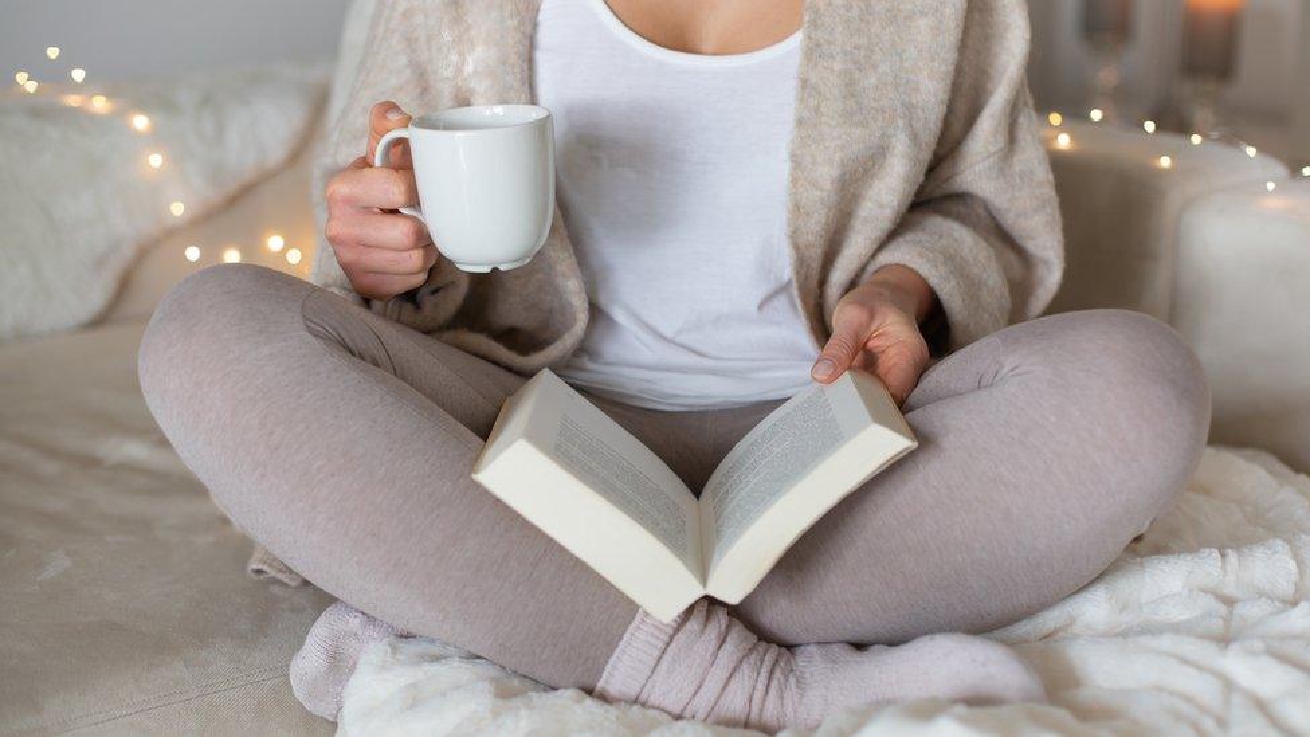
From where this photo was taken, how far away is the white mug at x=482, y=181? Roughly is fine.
1.2 m

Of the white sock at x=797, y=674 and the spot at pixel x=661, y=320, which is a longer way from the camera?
The spot at pixel x=661, y=320

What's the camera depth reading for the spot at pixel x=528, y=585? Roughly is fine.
1.2 m

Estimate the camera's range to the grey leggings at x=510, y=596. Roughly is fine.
1.2 m

